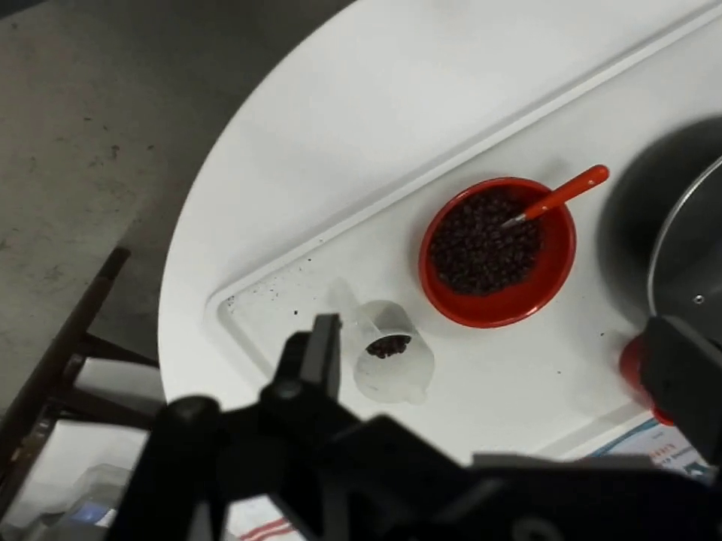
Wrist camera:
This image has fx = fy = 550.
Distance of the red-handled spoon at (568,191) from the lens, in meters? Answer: That's 0.500 m.
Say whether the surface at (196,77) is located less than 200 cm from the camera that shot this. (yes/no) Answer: yes
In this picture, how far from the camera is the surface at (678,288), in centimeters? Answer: Around 51.6 cm.
